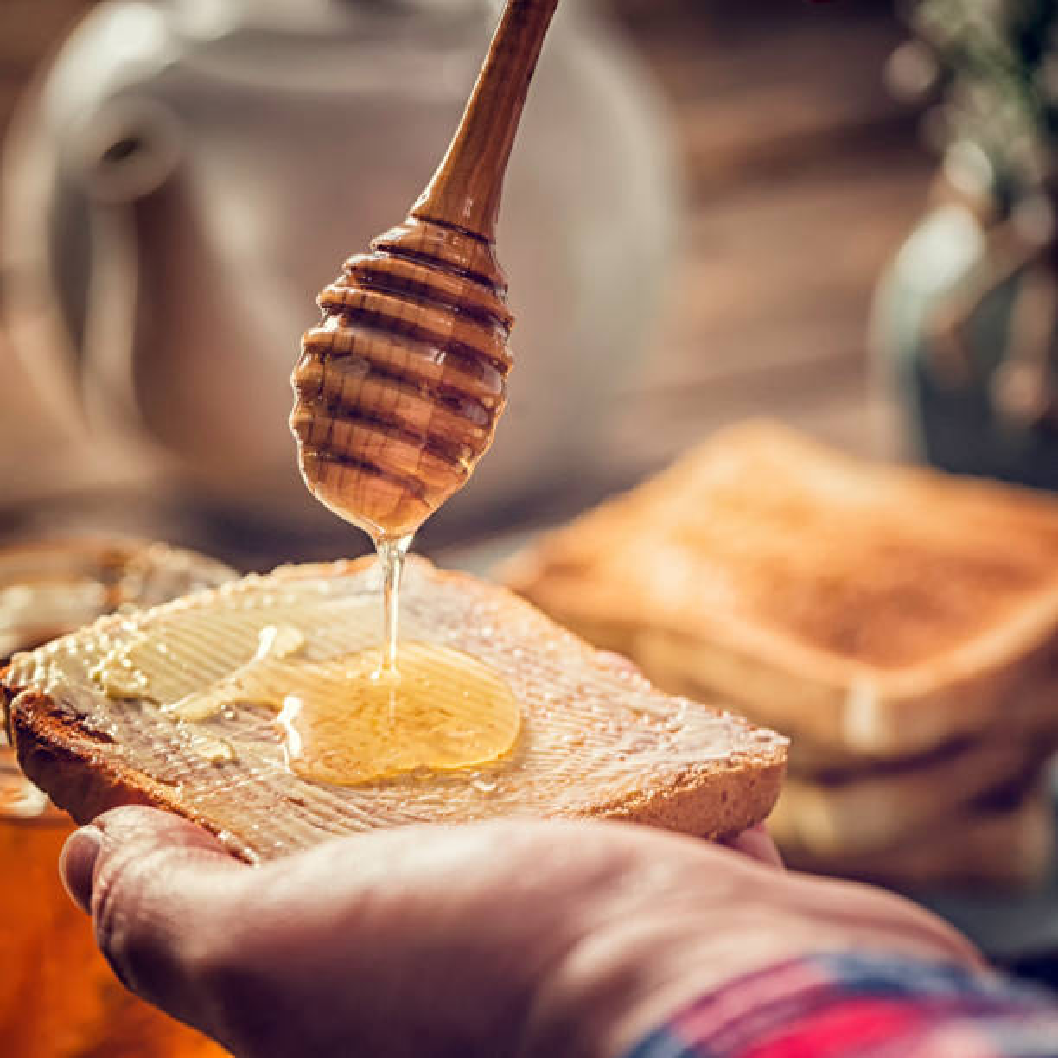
Q1. Before I do anything, I need to know how wide the grooved dipper head is. Use cm.
A1. around 3 cm

Q2. how long the grooved dipper head in real life
Use cm.
A2. around 5 cm

Q3. What distance separates the grooved dipper head from the camera, in cm?
A3. around 39 cm

